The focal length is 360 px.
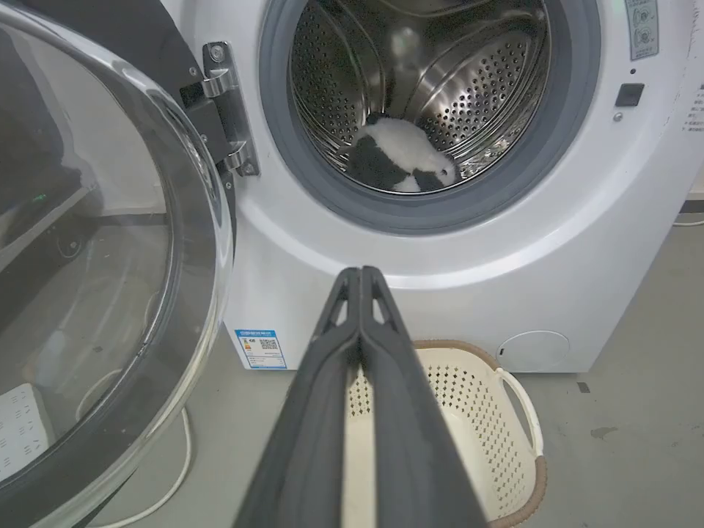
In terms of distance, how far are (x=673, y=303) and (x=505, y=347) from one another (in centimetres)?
47.5

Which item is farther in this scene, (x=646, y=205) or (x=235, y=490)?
(x=235, y=490)

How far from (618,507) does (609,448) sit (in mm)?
85

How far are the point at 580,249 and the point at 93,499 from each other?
522 millimetres

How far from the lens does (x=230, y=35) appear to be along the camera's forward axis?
33.7 cm

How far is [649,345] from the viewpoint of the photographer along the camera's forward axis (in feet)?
2.135

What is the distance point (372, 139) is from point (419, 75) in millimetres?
195

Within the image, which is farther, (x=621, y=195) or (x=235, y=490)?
(x=235, y=490)

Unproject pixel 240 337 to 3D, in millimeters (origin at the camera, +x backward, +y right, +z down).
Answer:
(-599, -185, 123)

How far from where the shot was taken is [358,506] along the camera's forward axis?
1.594 feet

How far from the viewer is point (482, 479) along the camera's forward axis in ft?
1.599

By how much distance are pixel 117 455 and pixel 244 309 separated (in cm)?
31.9

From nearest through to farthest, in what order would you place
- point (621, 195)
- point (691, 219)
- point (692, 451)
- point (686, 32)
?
point (686, 32) → point (621, 195) → point (692, 451) → point (691, 219)

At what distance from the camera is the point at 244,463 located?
1.848 ft

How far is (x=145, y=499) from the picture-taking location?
0.535 meters

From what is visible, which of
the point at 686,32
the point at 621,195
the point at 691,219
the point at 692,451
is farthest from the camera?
the point at 691,219

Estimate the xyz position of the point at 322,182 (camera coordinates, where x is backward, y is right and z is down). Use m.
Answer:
(-0.428, -0.036, -0.098)

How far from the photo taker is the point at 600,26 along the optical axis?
298 mm

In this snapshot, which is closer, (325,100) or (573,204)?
(573,204)

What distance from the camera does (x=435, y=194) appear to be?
0.472 m

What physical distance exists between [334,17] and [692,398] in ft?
2.968

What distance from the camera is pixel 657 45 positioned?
0.301 m

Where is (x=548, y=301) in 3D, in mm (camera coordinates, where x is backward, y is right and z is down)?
(-490, 277, 53)
